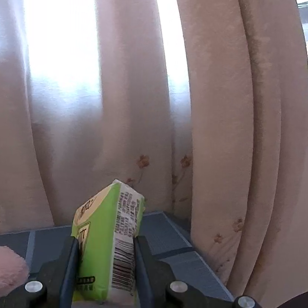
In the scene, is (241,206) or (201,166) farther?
(201,166)

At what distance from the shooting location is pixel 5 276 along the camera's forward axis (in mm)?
163

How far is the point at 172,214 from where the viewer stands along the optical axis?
1.241 feet

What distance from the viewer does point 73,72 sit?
0.888 ft

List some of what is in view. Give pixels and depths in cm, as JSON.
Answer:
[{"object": "green tissue pack", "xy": [108, 244], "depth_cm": 10.0}]

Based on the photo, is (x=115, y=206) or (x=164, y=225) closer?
(x=115, y=206)

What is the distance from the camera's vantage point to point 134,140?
315 millimetres

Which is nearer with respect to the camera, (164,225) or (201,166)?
(201,166)

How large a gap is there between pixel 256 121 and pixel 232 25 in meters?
0.099

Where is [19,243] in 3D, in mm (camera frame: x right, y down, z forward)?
(-182, 122, 258)

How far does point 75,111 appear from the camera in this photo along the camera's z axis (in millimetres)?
284

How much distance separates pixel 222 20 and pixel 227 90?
73 mm

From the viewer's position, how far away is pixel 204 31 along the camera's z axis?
8.26 inches

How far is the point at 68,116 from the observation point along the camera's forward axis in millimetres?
282

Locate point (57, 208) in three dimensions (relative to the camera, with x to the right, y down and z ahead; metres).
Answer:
(-0.143, 0.081, 0.312)

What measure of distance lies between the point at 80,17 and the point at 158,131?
0.629 ft

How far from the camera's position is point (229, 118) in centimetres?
22.4

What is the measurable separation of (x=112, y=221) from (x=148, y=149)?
220 millimetres
